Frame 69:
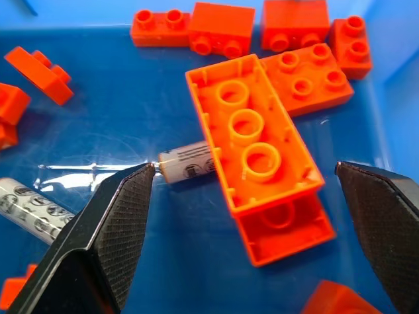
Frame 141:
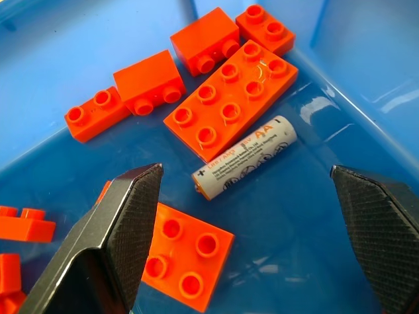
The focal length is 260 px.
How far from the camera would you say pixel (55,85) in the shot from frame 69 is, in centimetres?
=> 12.0 centimeters
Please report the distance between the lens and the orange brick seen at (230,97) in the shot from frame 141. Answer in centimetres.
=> 12.6 centimeters
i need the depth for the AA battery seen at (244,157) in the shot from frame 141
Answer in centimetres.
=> 11.3 centimeters
